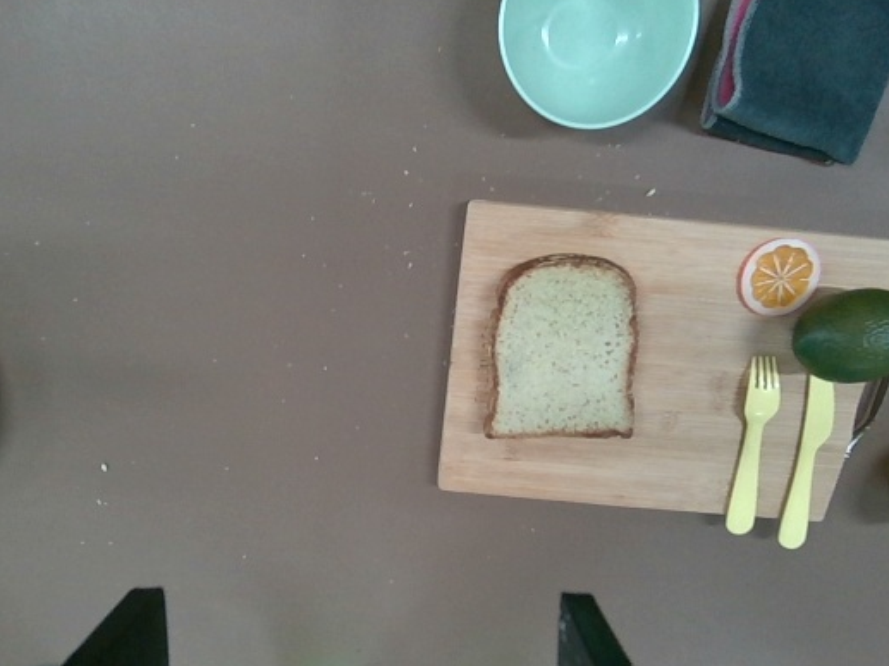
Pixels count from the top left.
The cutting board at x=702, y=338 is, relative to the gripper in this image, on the right.
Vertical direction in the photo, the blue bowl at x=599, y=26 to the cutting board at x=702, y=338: down.
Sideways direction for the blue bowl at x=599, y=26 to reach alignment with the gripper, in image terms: left.
